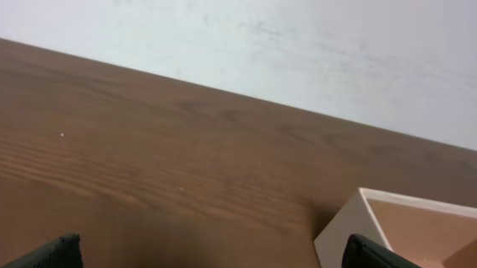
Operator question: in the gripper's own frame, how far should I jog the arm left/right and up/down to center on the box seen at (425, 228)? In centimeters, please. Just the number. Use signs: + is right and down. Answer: [25.1, 14.7]
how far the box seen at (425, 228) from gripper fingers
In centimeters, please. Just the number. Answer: 33.9
